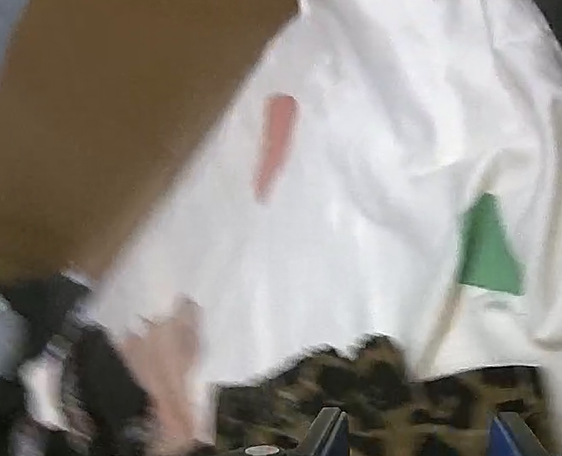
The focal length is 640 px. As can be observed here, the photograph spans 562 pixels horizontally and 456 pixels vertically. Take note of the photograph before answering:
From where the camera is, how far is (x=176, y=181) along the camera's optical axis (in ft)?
2.32

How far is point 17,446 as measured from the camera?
71.0 centimetres

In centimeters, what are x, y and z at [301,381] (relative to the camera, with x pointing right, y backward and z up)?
(0.8, -28.3, -6.9)

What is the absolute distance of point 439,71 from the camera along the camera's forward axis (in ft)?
1.06

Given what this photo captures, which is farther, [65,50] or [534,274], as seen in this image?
[65,50]

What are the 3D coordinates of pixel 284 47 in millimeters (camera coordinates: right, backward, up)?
(-1, -494, 143)

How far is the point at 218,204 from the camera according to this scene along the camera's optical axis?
53.1 cm

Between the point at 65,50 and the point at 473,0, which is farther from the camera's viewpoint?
the point at 65,50

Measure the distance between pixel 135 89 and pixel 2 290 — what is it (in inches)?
21.65

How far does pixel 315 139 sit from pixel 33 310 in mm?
722

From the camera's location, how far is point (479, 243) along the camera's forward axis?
26.5cm

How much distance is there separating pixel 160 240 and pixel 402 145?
14.09 inches

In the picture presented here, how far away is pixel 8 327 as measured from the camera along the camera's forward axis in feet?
3.09

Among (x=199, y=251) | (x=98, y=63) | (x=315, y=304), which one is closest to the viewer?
(x=315, y=304)

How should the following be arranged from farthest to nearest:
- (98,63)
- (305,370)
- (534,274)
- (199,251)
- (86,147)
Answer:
(86,147) > (98,63) > (199,251) > (305,370) > (534,274)

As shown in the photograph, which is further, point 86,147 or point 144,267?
point 86,147

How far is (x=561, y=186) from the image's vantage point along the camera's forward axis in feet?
0.76

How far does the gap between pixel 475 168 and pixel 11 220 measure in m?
0.80

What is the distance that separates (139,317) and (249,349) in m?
0.24

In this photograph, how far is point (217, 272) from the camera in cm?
50.2

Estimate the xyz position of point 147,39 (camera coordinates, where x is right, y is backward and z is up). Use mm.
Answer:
(-136, -598, 182)

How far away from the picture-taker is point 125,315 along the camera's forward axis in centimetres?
67.4

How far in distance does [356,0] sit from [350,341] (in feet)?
0.70
